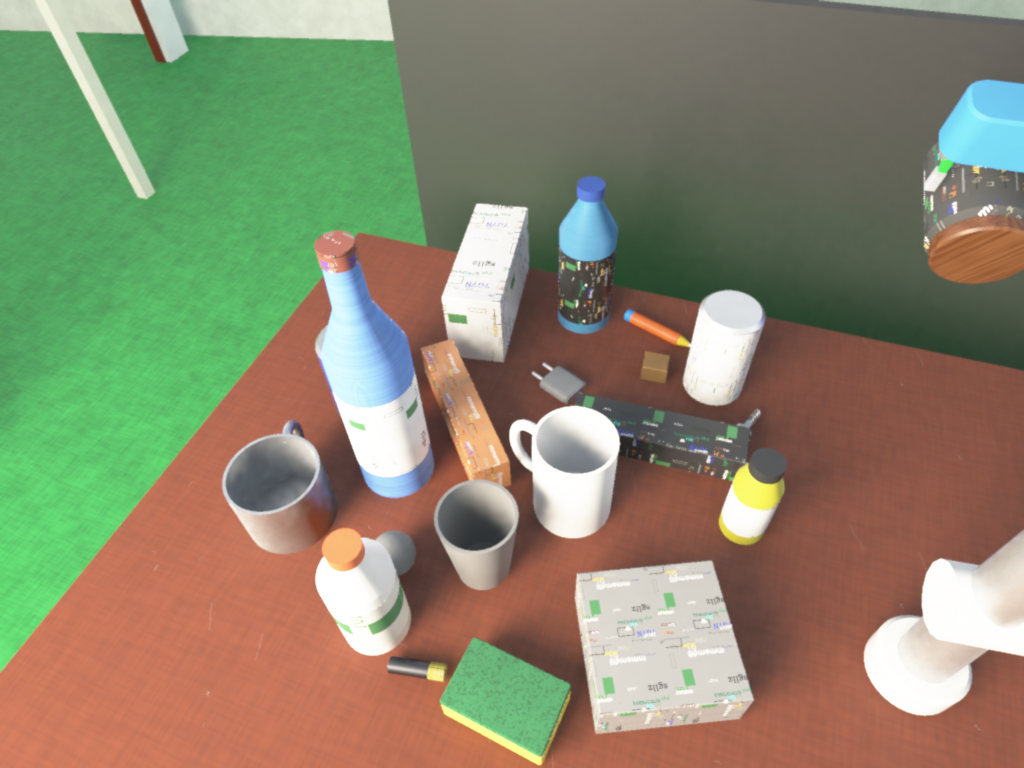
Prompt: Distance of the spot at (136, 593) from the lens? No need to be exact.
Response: about 66 cm

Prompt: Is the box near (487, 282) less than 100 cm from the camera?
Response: yes

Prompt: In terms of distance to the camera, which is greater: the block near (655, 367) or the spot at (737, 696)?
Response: the block near (655, 367)

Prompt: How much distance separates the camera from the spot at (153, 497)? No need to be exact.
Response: about 73 cm

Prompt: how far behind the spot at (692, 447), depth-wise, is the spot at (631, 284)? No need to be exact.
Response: about 48 cm

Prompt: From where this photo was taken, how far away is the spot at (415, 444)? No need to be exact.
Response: about 67 cm

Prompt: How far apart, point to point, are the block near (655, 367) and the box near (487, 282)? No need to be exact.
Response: about 22 cm

